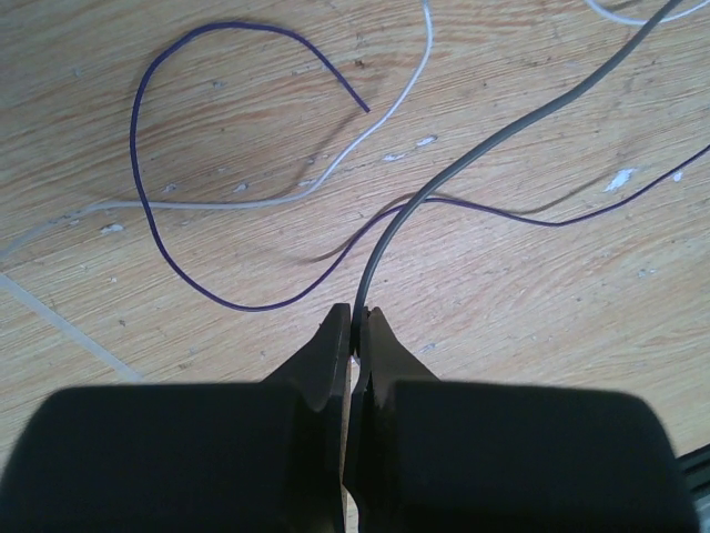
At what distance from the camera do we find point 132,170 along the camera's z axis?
16.3 cm

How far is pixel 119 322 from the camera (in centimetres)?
18.6

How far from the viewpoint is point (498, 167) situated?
196mm

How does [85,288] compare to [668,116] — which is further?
[668,116]

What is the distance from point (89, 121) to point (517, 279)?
0.201 m

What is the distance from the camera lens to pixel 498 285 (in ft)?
0.732

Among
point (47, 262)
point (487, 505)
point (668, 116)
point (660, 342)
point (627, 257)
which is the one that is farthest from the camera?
point (660, 342)

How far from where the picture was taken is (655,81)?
0.196 metres

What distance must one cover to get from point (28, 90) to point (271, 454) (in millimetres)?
171

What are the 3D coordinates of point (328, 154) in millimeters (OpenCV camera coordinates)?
(-11, -46, 177)

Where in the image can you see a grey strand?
[477,156]

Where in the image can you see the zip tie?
[67,324]

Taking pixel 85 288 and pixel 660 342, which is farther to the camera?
pixel 660 342

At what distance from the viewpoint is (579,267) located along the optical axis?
230 mm

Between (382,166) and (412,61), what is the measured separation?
4.2 centimetres

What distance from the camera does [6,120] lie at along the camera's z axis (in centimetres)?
14.7

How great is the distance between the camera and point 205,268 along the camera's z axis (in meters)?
0.185

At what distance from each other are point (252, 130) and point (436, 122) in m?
0.075

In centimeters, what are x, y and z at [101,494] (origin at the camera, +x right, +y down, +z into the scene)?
(-1.8, 1.6, 3.0)
